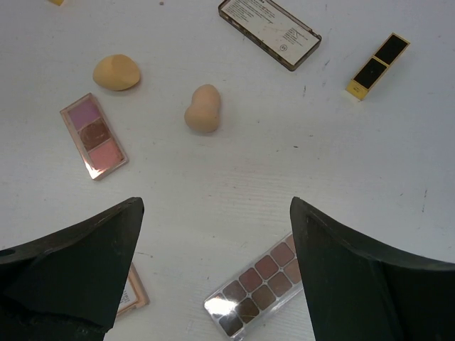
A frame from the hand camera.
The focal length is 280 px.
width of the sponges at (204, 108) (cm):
3.7
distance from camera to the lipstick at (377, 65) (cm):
29.9
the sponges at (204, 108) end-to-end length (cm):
5.3
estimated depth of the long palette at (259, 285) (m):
0.283
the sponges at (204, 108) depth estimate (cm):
30.0
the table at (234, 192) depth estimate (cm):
31.0
